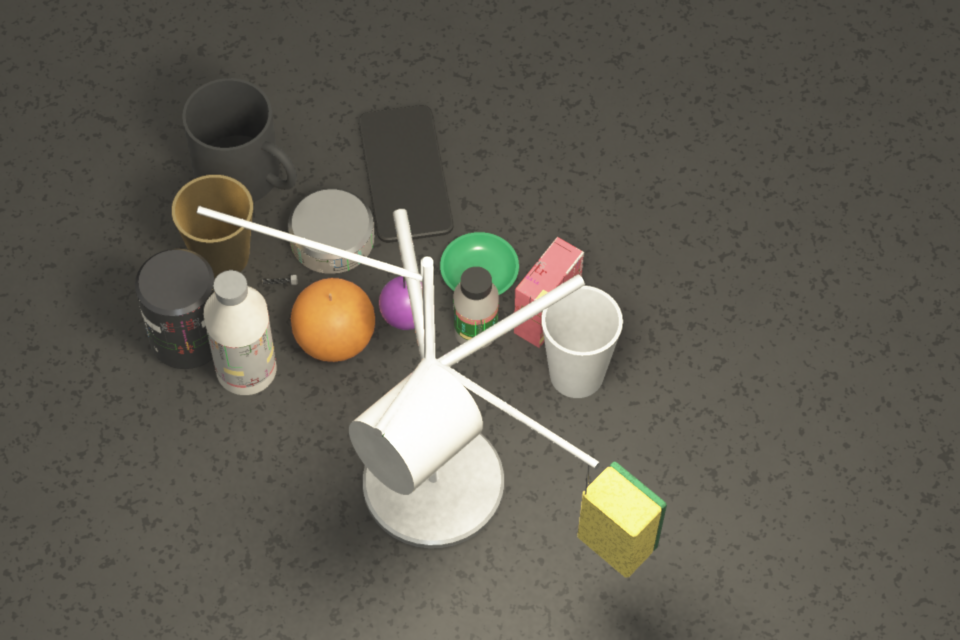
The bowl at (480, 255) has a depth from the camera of 204 centimetres.
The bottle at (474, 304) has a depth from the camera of 193 centimetres.
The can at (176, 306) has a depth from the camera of 188 centimetres.
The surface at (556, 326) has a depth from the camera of 194 centimetres.
